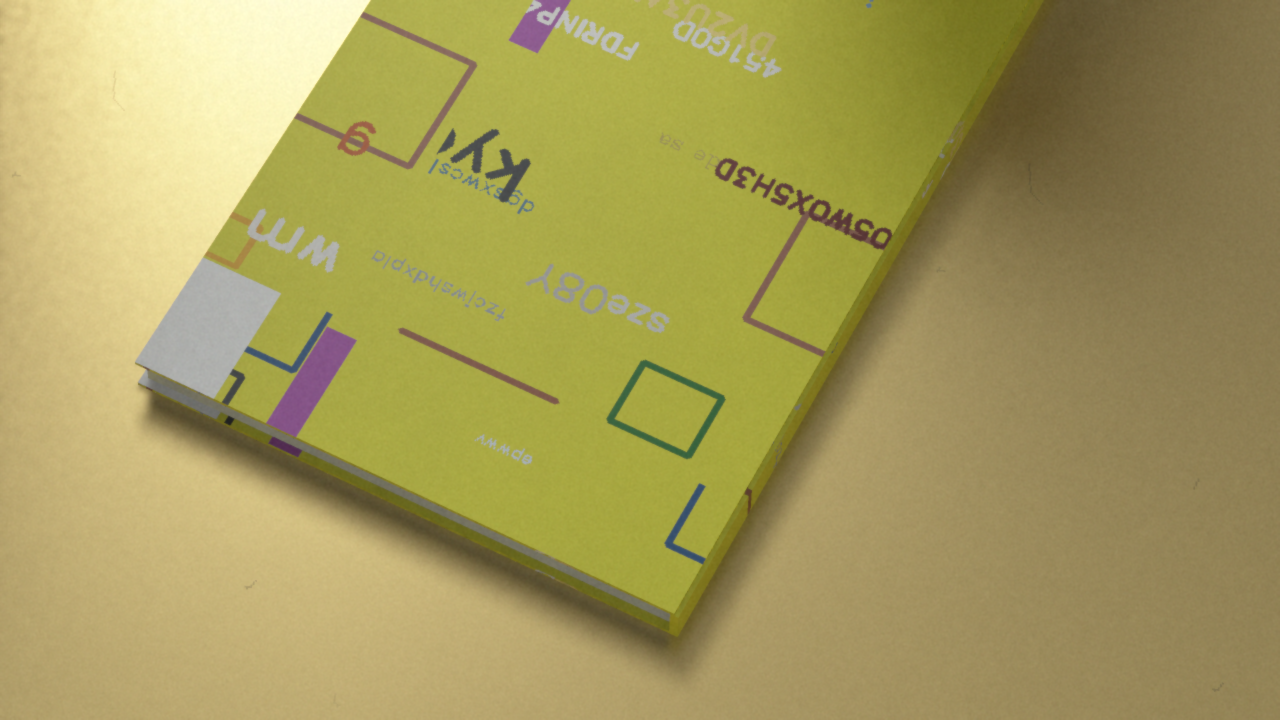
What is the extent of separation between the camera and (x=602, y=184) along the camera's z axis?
1.17m

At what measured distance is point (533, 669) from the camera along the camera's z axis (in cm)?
111.9

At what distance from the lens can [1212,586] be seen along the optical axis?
113.1 centimetres

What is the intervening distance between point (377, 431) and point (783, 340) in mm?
90

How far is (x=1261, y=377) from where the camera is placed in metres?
1.16

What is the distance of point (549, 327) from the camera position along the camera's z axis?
114.9cm

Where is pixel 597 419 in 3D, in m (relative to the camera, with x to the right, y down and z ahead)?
(-0.009, 0.013, 1.138)

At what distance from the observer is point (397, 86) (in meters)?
1.18

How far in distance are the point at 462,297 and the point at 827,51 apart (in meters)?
0.10

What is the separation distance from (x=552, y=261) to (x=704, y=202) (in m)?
0.04

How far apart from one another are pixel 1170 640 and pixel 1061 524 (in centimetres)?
3.5

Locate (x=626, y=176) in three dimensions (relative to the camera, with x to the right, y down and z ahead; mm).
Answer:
(-3, -40, 1168)

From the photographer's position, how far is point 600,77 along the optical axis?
3.874 feet

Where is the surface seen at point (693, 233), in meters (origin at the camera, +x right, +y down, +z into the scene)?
(0.012, -0.028, 1.161)

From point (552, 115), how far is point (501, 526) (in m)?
0.10

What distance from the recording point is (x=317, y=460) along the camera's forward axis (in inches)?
44.97

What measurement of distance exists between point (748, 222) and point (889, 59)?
53mm

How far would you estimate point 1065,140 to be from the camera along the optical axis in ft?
3.89
